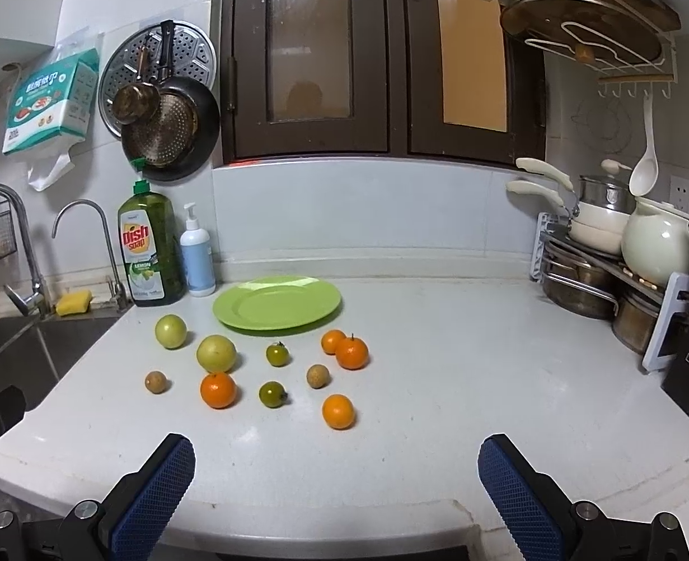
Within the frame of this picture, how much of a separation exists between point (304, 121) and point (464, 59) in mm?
409

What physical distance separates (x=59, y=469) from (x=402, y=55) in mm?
921

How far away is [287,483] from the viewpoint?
10.11 inches

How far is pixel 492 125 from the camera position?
724 millimetres

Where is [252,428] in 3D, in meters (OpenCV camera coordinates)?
(-0.095, 0.149, 0.321)

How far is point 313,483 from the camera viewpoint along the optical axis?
25.7cm

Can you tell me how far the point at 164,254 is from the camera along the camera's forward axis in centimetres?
60.0

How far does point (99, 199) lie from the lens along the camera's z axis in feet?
2.13

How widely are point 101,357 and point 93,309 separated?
0.30 m

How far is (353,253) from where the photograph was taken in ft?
2.41

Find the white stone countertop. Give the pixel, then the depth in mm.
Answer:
(444, 374), 411 mm

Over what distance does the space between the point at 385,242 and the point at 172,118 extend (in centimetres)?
51.4

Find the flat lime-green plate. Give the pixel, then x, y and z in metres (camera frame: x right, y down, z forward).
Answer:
[277, 304], at (-0.118, 0.041, 0.603)

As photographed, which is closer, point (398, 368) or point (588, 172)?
point (398, 368)

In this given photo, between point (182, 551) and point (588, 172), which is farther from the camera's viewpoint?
point (588, 172)

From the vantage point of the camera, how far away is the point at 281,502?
237mm

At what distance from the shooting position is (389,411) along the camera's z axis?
349 millimetres

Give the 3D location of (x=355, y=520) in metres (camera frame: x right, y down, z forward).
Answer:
(0.009, 0.185, 0.221)

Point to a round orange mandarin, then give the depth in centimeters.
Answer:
(338, 411), 31.5 centimeters

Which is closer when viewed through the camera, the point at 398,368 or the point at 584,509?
the point at 584,509

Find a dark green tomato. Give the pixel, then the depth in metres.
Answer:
(272, 394), 0.347 metres
